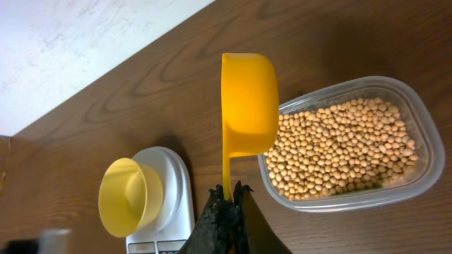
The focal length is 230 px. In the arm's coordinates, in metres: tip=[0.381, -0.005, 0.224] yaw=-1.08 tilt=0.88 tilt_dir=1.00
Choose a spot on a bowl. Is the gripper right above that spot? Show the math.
Bowl: at (376, 87)
Spot straight below the gripper: (305, 203)
Offset right in the image ~ 0.078 m
Offset up in the image ~ 0.109 m
Image right, in the arm's axes = (cos(yaw), sin(yaw)) = (cos(-1.08), sin(-1.08)) = (0.471, -0.882)
Image up, in the arm's axes = (-sin(yaw), cos(yaw)) = (0.882, 0.471)
Move = offset right * image right + offset up * image up = 0.078 * (0.471, -0.882) + 0.109 * (0.882, 0.471) = (0.133, -0.017) m
Goal = tip + move = (0.381, -0.005) + (0.133, -0.017) = (0.514, -0.022) m
Length of the move = sqrt(0.133**2 + (-0.017)**2) = 0.134 m
Lined up (within 0.02 m)? 0.134 >= 0.02, so no
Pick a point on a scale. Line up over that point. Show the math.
Scale: at (160, 238)
Spot straight below the gripper: (305, 203)
Offset right in the image ~ -0.245 m
Offset up in the image ~ -0.060 m
Image right, in the arm's axes = (cos(yaw), sin(yaw)) = (cos(-1.08), sin(-1.08)) = (0.471, -0.882)
Image up, in the arm's axes = (-sin(yaw), cos(yaw)) = (0.882, 0.471)
Move = offset right * image right + offset up * image up = -0.245 * (0.471, -0.882) + (-0.060) * (0.882, 0.471) = (-0.168, 0.188) m
Goal = tip + move = (0.381, -0.005) + (-0.168, 0.188) = (0.213, 0.183) m
Length of the move = sqrt((-0.168)**2 + 0.188**2) = 0.252 m
Lined up before the move (within 0.02 m)? 0.252 >= 0.02, so no
